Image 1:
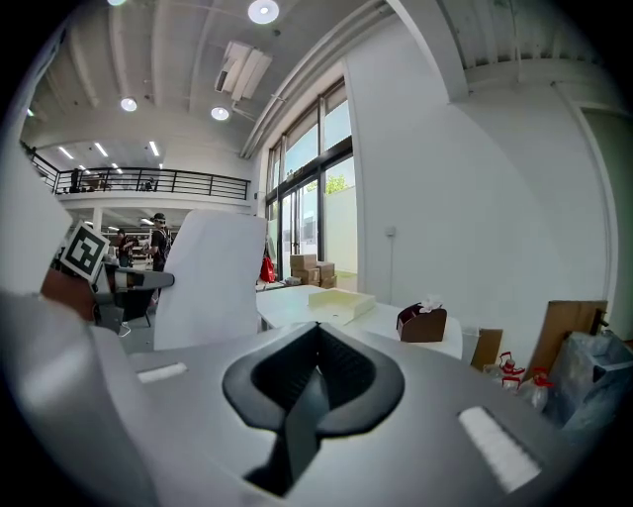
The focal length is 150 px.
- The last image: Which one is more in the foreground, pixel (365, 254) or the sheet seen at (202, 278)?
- the sheet seen at (202, 278)
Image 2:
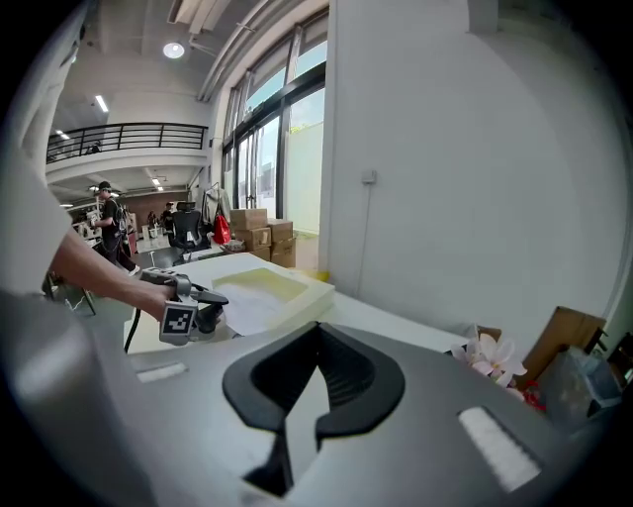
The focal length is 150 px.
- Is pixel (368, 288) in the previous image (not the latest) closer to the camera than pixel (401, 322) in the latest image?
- no
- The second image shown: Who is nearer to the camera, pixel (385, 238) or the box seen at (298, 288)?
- the box seen at (298, 288)
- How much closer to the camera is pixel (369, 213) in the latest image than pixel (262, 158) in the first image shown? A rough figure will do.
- 3.33 m
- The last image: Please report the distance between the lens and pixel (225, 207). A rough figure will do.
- 2.74 m
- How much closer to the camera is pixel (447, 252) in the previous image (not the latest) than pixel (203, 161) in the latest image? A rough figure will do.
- 2.42 m
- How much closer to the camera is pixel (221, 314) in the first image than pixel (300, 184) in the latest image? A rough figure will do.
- 1.40 m
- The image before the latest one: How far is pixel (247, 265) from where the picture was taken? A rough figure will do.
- 0.29 m
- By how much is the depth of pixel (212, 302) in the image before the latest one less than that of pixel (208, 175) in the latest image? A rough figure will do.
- 2.92 m
